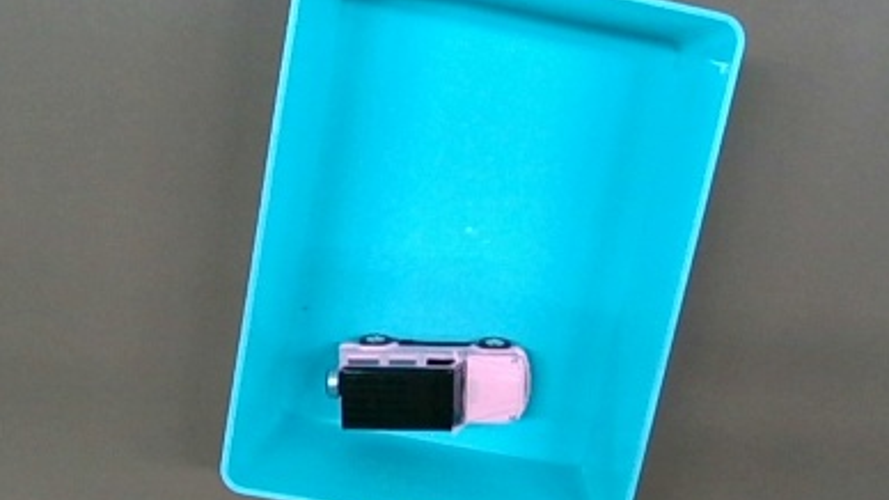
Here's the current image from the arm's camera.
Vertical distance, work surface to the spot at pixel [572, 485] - 4.1 cm.
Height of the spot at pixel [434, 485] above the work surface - 6.3 cm.
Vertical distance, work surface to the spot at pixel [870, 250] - 0.0 cm.
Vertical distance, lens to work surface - 55.4 cm.
